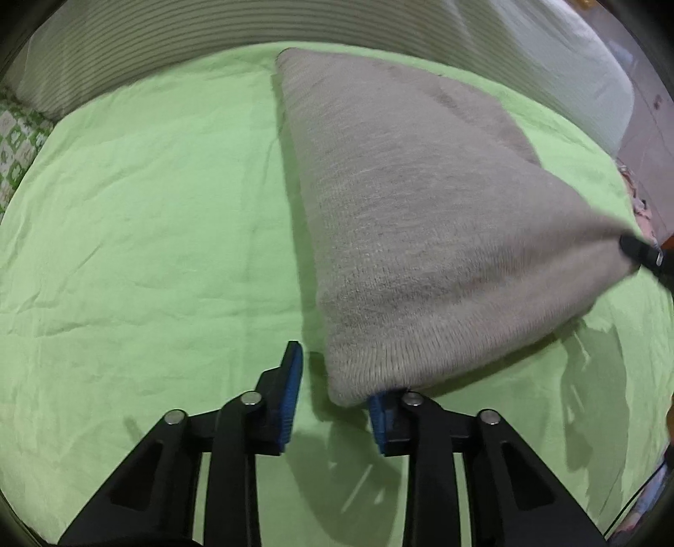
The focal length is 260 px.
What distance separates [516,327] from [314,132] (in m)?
0.162

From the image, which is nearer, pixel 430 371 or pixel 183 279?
pixel 430 371

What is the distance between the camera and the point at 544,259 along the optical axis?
0.392ft

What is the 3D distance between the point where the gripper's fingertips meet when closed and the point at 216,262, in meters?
0.087

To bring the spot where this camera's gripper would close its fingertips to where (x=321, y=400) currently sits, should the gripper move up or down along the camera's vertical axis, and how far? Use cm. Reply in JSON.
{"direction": "down", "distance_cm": 2.8}

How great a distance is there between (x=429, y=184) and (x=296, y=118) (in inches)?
4.44

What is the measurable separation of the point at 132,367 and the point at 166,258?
72mm

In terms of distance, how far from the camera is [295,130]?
16.2 centimetres

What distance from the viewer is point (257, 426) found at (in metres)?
0.071

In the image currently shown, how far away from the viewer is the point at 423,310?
0.338 feet

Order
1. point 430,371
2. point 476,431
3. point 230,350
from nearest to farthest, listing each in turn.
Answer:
point 476,431
point 430,371
point 230,350

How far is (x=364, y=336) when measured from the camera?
0.101 m

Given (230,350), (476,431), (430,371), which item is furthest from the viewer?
(230,350)

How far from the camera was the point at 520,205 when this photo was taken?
0.121 m

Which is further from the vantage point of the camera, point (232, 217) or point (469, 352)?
point (232, 217)

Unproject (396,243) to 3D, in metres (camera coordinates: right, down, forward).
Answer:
(0.027, -0.016, 0.108)

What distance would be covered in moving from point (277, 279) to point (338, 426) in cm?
8.9

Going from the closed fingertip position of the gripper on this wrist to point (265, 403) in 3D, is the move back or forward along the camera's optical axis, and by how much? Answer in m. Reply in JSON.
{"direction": "back", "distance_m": 0.053}

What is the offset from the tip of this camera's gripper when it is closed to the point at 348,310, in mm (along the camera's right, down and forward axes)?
(6, -23, -26)

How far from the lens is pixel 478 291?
0.109m

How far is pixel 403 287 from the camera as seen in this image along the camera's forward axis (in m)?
0.102

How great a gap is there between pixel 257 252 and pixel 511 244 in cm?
14.6

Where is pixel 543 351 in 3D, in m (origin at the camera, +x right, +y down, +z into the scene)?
(0.163, 0.054, 0.149)

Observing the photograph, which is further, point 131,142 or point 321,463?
point 131,142

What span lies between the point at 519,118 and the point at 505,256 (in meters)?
0.351

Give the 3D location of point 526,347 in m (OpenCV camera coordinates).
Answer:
(0.141, 0.048, 0.148)

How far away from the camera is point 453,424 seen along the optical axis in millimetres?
68
